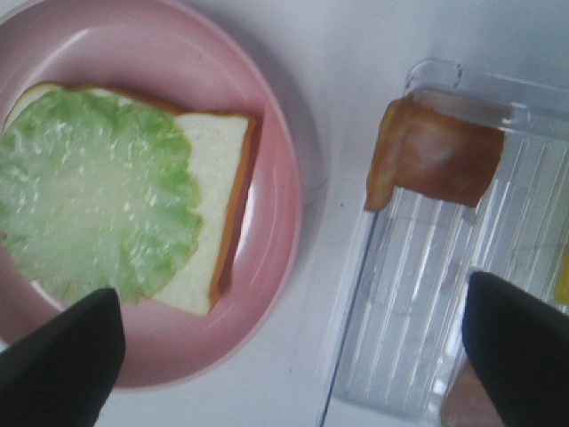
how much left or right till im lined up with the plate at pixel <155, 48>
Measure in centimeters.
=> Around 6.8 cm to the left.
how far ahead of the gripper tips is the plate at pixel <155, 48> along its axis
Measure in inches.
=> Looks like 6.2 in.
